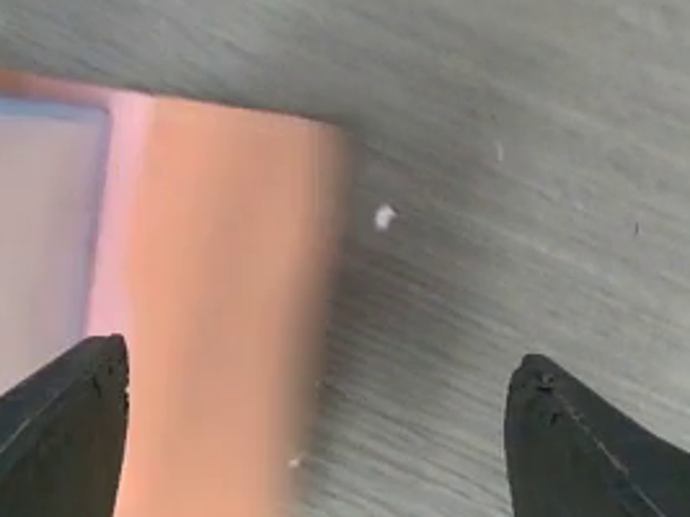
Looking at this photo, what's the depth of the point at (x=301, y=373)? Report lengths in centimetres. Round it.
24 centimetres.

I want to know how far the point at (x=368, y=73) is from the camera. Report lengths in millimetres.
229 millimetres.

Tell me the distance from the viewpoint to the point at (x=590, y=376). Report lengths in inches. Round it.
9 inches.

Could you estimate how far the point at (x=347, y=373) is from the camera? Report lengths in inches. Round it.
9 inches.

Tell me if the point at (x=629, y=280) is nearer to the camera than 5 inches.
No.

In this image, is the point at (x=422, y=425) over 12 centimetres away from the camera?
Yes.

